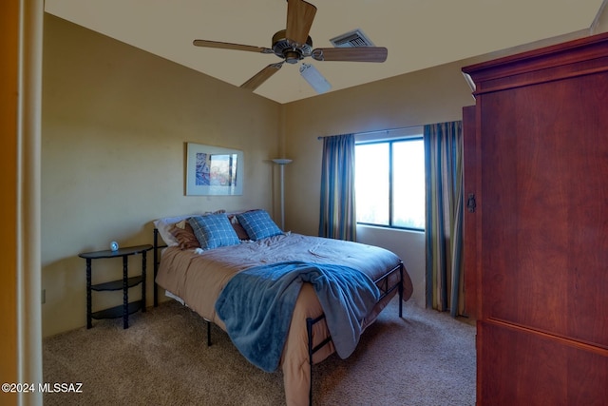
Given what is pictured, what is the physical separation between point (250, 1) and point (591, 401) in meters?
2.75

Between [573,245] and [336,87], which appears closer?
[573,245]

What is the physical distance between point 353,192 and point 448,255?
1.37 meters

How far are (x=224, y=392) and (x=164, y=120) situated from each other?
2.86 metres

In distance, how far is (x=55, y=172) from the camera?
7.94ft

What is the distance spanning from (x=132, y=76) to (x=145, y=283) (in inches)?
89.3

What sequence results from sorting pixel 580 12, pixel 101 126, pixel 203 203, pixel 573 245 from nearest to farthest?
pixel 573 245 → pixel 580 12 → pixel 101 126 → pixel 203 203

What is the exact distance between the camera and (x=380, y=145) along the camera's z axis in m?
3.60

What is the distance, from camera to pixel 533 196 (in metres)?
0.86

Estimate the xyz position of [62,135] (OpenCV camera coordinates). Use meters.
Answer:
(-2.24, -0.62, 2.45)

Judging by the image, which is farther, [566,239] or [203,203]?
[203,203]

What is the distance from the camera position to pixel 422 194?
3.22 meters

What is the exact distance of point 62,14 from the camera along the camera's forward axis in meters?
2.33

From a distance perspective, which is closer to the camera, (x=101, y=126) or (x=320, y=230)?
(x=101, y=126)

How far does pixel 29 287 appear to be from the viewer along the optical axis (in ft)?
1.31

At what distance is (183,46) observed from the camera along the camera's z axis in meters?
2.72

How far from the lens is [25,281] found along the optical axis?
1.30 ft

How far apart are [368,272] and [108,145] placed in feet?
9.36

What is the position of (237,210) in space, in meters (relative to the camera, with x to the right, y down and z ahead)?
(-0.98, 0.11, 3.94)

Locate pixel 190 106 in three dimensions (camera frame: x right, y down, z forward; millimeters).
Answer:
(-1446, -1222, 3375)

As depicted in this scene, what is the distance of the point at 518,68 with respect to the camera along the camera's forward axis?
0.87 metres

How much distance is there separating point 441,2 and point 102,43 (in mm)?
3132

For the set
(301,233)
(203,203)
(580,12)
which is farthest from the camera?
(301,233)
